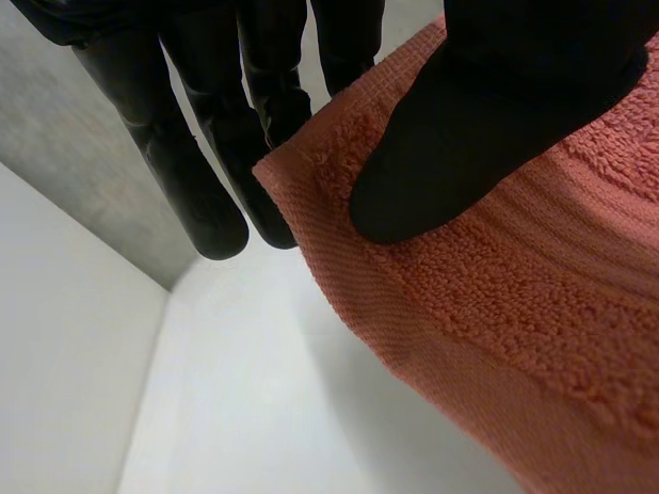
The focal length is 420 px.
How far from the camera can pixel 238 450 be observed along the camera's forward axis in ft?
0.764

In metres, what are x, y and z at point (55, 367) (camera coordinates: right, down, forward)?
(-0.229, 0.101, 0.348)

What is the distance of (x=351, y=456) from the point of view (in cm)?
17.4

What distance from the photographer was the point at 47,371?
338 millimetres

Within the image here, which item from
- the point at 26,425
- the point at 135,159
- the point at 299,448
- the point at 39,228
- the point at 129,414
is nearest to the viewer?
the point at 299,448

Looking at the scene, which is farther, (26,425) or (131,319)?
(131,319)

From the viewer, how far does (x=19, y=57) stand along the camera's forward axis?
0.484 metres

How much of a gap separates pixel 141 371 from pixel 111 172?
0.273 meters

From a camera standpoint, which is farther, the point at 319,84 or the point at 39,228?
the point at 319,84

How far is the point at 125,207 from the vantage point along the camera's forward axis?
22.32 inches

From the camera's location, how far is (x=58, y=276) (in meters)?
0.436

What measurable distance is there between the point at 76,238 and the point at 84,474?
0.315 metres

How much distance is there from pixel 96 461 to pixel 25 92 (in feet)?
1.424

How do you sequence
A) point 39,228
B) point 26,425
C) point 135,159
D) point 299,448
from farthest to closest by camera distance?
point 135,159 > point 39,228 > point 26,425 > point 299,448

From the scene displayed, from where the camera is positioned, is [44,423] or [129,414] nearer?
[44,423]

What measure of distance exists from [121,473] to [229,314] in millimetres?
147

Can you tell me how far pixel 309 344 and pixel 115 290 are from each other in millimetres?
345

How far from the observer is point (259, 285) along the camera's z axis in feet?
1.248

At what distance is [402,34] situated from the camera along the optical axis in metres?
0.569

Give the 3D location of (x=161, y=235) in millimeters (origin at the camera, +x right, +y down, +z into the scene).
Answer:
(-237, -16, 591)

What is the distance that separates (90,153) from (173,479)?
0.435 m

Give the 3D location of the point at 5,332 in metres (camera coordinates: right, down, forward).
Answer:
(-0.262, 0.069, 0.336)

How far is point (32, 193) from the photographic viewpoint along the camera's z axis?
510mm
